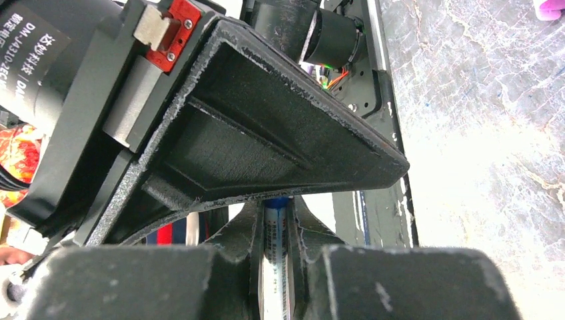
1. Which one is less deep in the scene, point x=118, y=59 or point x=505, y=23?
Point x=118, y=59
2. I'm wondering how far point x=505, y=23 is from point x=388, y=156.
20.5cm
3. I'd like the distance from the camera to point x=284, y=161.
9.7cm
